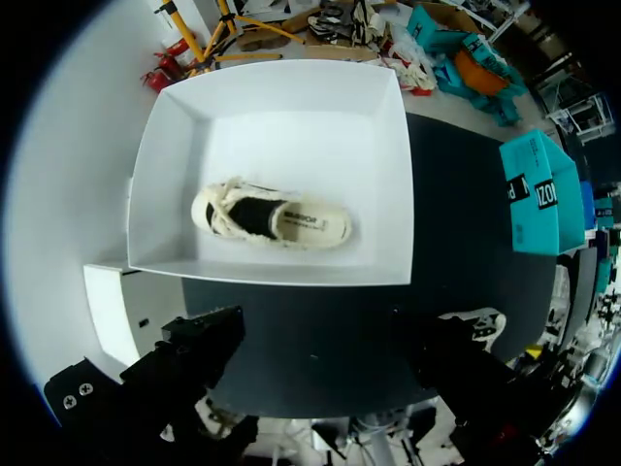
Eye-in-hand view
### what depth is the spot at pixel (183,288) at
34.0 centimetres from the camera.

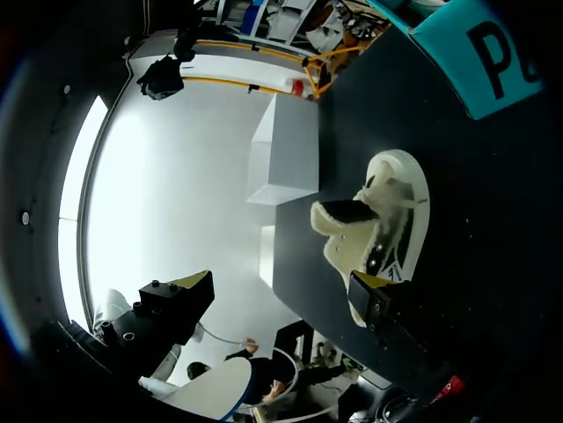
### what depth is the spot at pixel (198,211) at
146.8 centimetres from the camera.

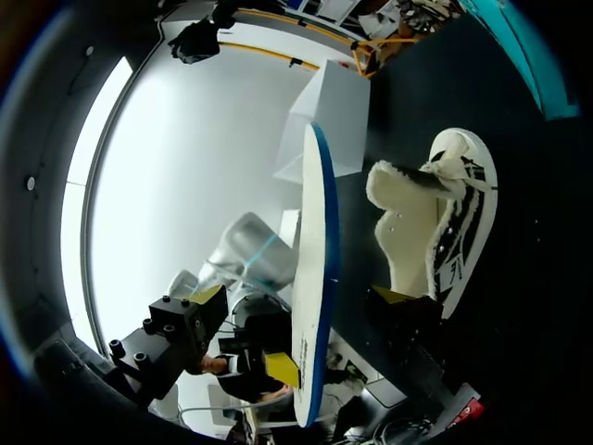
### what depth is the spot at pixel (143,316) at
119.8 centimetres from the camera.

